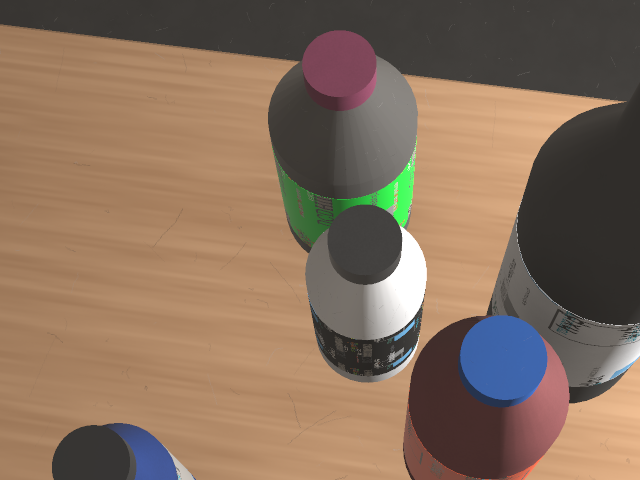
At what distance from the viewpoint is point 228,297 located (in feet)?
2.08

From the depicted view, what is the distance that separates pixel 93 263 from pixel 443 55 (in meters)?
0.90

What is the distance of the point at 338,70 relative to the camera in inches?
19.29

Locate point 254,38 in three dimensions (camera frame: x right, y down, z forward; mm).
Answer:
(-80, -245, 1483)

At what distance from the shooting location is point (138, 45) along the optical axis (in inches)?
26.91

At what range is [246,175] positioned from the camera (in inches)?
25.78

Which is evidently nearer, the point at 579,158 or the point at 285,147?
the point at 579,158

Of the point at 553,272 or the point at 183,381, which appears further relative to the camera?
the point at 183,381

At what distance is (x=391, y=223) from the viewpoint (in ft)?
1.60

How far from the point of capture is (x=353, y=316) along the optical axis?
0.51 meters

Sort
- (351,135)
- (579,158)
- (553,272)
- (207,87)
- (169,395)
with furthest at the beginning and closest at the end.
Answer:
(207,87) > (169,395) > (351,135) > (553,272) > (579,158)

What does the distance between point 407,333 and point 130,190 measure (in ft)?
0.62

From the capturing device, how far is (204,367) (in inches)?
24.46

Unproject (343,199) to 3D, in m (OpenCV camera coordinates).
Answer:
(0.010, -0.018, 0.543)

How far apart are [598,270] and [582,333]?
6.4 centimetres

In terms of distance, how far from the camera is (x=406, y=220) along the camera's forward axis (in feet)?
2.05

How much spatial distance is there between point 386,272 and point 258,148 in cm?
19.3

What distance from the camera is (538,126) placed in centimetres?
65.7

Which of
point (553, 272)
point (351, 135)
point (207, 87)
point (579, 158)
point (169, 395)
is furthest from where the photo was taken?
point (207, 87)

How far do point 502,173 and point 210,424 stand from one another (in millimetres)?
202

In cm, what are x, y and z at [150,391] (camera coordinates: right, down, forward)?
(-8.6, 7.7, 61.8)

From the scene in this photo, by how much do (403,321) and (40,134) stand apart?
10.02 inches

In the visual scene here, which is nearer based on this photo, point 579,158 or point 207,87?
point 579,158
